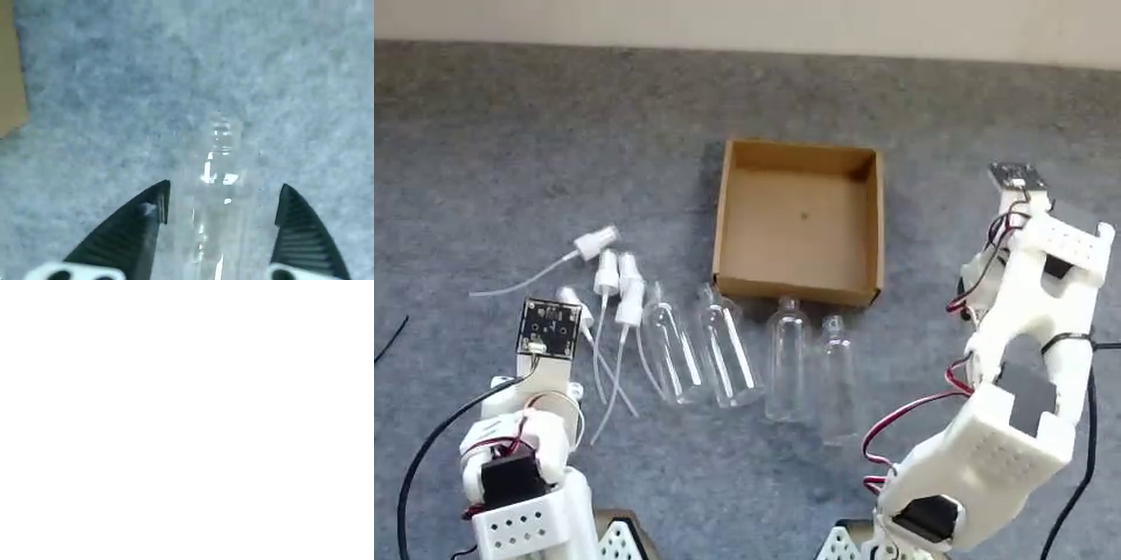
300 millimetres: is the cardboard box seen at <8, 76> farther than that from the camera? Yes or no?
No
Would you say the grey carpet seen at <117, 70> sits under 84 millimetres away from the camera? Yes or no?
No
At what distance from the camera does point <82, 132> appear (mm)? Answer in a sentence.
It's about 146 millimetres away.
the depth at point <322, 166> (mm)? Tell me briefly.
Estimated at 153 millimetres.
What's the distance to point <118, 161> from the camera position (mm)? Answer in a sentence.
It's 153 millimetres away.
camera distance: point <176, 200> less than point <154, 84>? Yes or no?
No
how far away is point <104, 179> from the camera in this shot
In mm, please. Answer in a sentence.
The camera is 158 millimetres from point <104, 179>.
